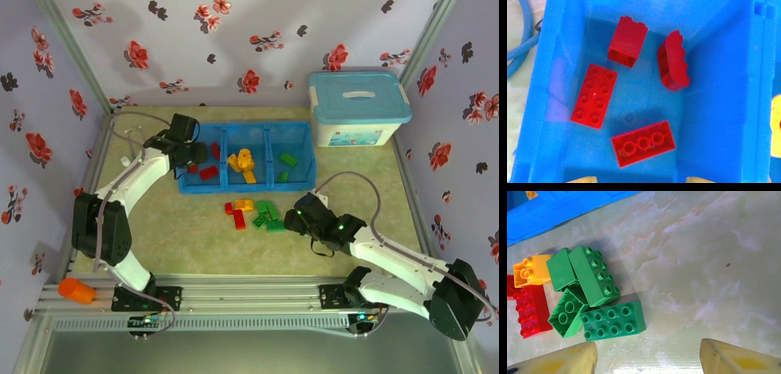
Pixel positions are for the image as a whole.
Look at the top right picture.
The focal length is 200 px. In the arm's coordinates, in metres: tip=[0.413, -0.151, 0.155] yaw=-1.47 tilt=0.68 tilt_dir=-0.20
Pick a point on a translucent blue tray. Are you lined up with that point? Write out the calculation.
Translucent blue tray: at (557, 65)
Where the gripper would land if lowered vertically: (616, 154)
Gap right in the picture: about -0.048 m
Gap up in the picture: about 0.063 m
Picture right, in the arm's axes = (cos(yaw), sin(yaw)) = (cos(-1.47), sin(-1.47)) = (0.101, -0.995)
Picture up, in the arm's axes = (-sin(yaw), cos(yaw)) = (0.995, 0.101)
Move = gap right * picture right + gap up * picture up = -0.048 * (0.101, -0.995) + 0.063 * (0.995, 0.101) = (0.058, 0.054) m
New position = tip + move = (0.413, -0.151) + (0.058, 0.054) = (0.471, -0.097) m
Distance to move = sqrt(0.058^2 + 0.054^2) = 0.079 m
Lined up (within 0.02 m)? 0.079 >= 0.02, so no
